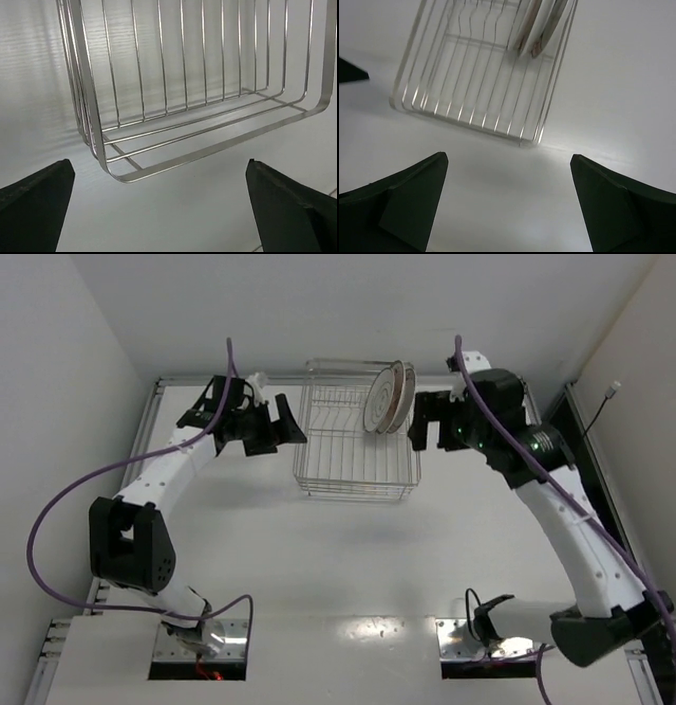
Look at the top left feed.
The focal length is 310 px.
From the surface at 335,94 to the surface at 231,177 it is 30.7 cm.
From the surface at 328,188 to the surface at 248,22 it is 42.4 cm.
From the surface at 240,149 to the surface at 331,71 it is 16.8 cm.
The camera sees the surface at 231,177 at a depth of 46.4 cm.
